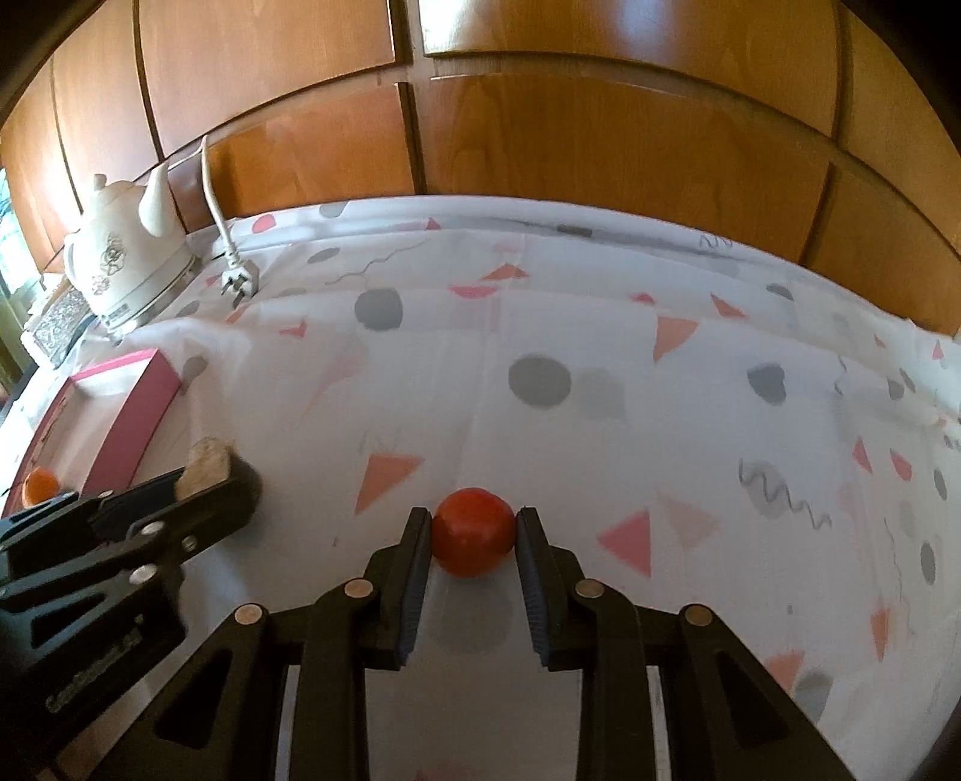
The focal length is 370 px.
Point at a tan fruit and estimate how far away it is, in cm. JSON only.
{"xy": [206, 461], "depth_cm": 12.1}
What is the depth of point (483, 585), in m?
0.122
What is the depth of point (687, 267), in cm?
23.6
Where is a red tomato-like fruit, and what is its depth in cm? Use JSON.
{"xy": [473, 530], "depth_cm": 11.0}
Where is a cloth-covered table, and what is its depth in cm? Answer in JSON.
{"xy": [601, 391], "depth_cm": 17.1}
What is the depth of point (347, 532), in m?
0.134
